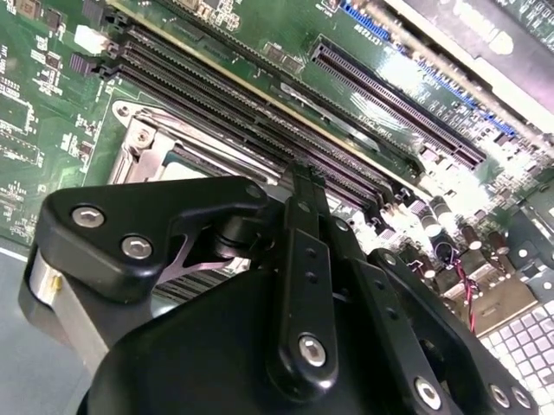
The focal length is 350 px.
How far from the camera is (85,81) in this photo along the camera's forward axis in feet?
0.48

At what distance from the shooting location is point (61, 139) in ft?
0.54

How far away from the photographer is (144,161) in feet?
0.53

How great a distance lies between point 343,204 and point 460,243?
0.07 m

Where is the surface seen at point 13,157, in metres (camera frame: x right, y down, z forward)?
(-0.132, -0.024, 0.172)

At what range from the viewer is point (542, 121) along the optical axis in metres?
0.08

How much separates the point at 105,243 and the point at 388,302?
0.07 meters

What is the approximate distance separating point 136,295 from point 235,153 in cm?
10.2

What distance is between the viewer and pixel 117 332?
0.212 ft

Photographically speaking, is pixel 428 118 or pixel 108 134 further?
pixel 108 134

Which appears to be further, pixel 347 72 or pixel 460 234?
pixel 460 234

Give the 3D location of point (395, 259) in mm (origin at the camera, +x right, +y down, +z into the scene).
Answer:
(42, 19, 121)

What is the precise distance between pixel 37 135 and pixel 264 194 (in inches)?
4.89

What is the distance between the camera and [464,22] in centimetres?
6.7

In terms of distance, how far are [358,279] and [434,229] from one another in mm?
104

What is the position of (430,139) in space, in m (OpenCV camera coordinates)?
(0.066, -0.028, 0.147)

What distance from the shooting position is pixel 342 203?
176 mm

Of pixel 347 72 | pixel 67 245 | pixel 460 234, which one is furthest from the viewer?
pixel 460 234

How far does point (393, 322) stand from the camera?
0.08 meters

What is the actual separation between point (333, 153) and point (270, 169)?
0.03 meters

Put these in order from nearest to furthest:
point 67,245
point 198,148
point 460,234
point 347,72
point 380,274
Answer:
point 67,245 → point 380,274 → point 347,72 → point 198,148 → point 460,234

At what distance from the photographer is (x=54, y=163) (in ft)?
0.56
